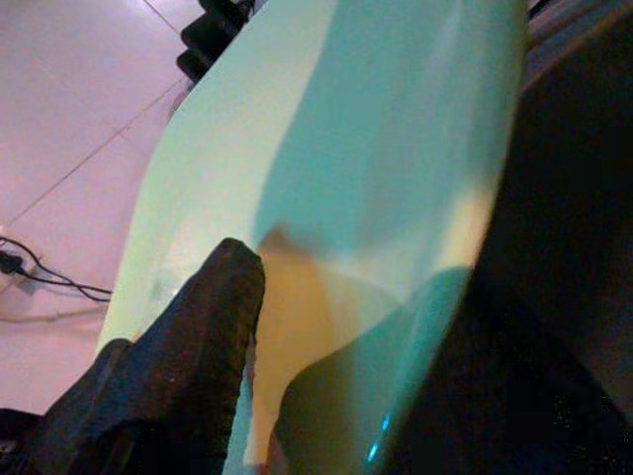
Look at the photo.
Between pixel (500, 298) and pixel (56, 287), what's the distance?
Options: 399.2 centimeters | 189.0 centimeters | 89.5 centimeters
89.5 centimeters
what is distance between pixel (192, 370) and pixel (173, 239)
Options: 13.8 centimeters | 28.1 centimeters | 6.8 centimeters
13.8 centimeters
How far is pixel (317, 74) located from pixel (435, 288)?
Options: 4.1 centimeters | 6.1 centimeters | 2.8 centimeters | 9.0 centimeters
9.0 centimeters
Depth of pixel (173, 239) from the viewer?
Options: 34.4 centimeters | 18.9 centimeters | 10.4 centimeters | 5.7 centimeters
18.9 centimeters
Camera distance of pixel (192, 370)?
Options: 3.2 centimeters | 0.9 centimeters | 6.1 centimeters | 1.7 centimeters
6.1 centimeters
